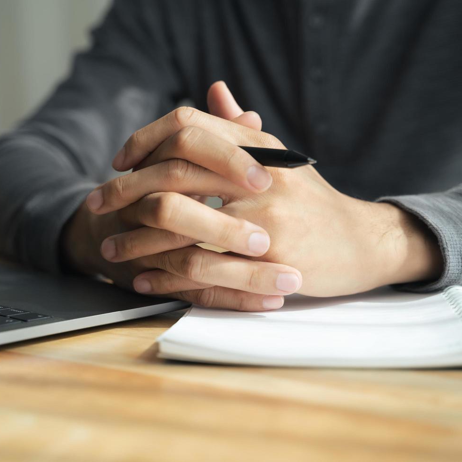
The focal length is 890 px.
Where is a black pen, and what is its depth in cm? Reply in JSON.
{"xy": [278, 157], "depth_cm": 45.2}
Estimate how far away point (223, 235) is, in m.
0.465
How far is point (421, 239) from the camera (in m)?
0.510
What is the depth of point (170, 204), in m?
0.462
